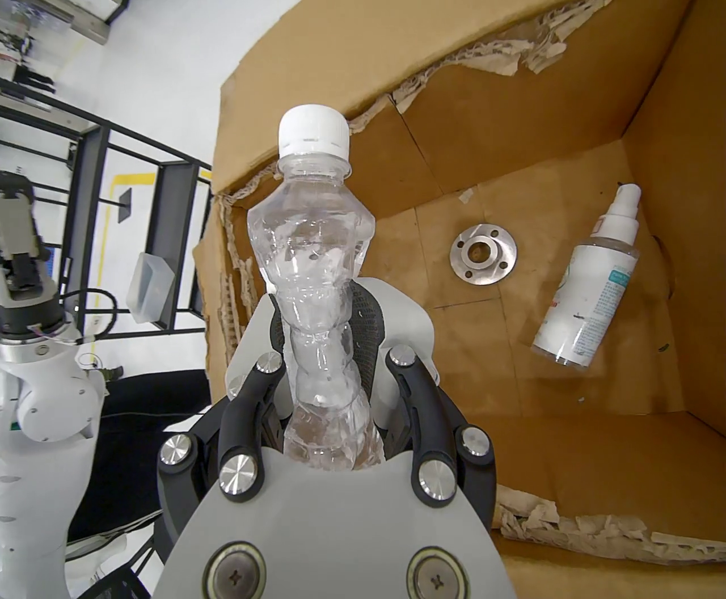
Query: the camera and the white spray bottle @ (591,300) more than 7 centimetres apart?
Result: yes
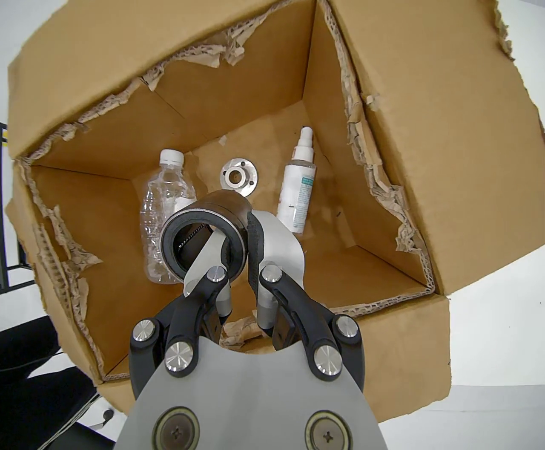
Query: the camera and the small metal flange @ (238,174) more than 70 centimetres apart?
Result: no
